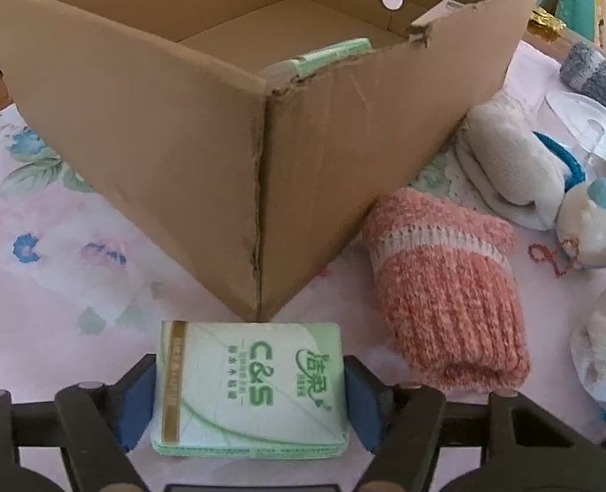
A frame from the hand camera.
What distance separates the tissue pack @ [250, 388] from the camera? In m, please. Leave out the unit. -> 0.136
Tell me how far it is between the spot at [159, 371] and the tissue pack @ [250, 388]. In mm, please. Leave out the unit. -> 30
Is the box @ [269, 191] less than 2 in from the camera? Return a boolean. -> False
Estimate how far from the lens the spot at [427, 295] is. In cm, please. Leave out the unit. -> 14.9
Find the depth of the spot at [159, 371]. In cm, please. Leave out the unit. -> 13.5
